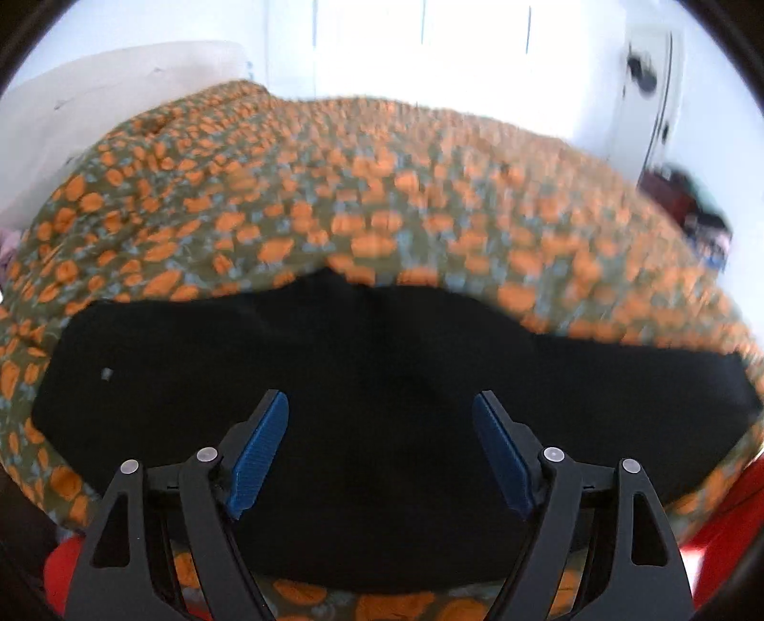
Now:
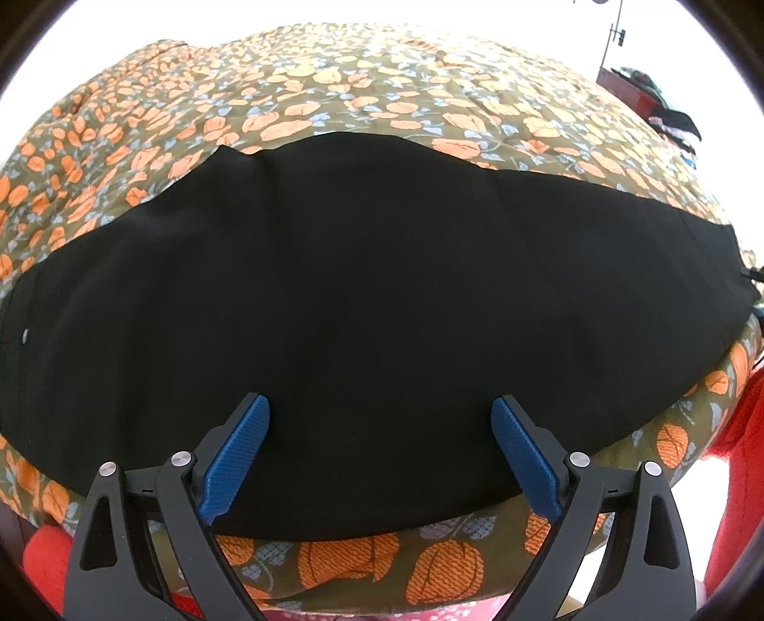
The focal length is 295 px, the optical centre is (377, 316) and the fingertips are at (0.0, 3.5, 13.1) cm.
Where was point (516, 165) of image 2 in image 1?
[559, 323]
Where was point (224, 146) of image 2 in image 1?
[328, 266]
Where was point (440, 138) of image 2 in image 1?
[504, 285]
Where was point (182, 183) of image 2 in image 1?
[287, 288]
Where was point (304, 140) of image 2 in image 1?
[401, 285]
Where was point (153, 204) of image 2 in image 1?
[257, 300]
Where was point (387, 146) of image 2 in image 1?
[469, 310]
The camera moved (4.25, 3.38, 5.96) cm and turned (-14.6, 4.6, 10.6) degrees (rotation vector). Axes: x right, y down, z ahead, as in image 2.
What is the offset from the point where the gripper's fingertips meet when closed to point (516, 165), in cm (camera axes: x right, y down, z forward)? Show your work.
Match in image 1: (559, 323)
Lens distortion: too large to triangulate
Estimated depth: about 21.3 cm
Right of the camera: about 12.2 cm
Down from the camera: about -13.2 cm
Offset = (right, down, depth) - fingertips = (12.2, -13.2, 21.3) - (0.0, 3.5, 13.1) = (12.2, -16.7, 8.2) cm
Between the fingers? no
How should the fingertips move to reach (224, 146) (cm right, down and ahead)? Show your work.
Match in image 1: (328, 266)
Lens distortion: too large to triangulate
Estimated depth: about 18.7 cm
Right of the camera: about -12.4 cm
Down from the camera: about -13.8 cm
Offset = (right, down, depth) - fingertips = (-12.4, -13.8, 18.7) - (0.0, 3.5, 13.1) = (-12.4, -17.3, 5.6) cm
Between the fingers? no
